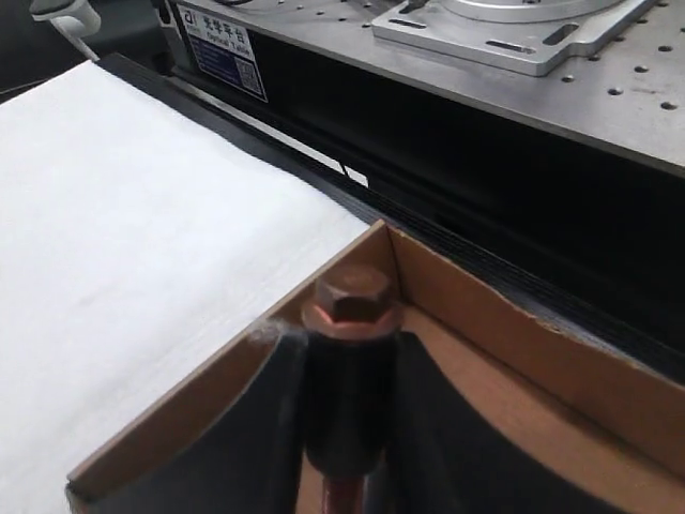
From the lens, point (106, 94) is about 495mm away.
The camera's distance to point (267, 238) is greater than its distance to point (42, 468) by 84mm.
From the viewpoint of this photo, point (585, 86) is 276mm away.
As far as I can tell, point (620, 87) is 269mm from the camera.
Seen from the camera, point (207, 256) lies at a depth of 308mm.
From where the picture was taken, point (381, 231) is about 232mm away.
